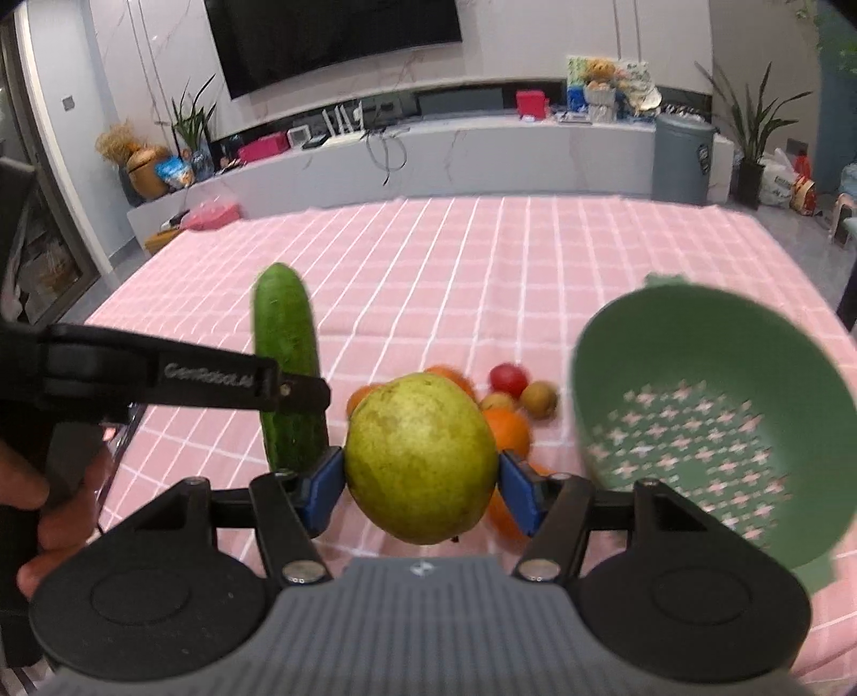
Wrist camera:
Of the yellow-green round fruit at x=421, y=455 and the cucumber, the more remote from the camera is the cucumber.
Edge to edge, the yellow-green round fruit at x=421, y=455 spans 0.049 m.
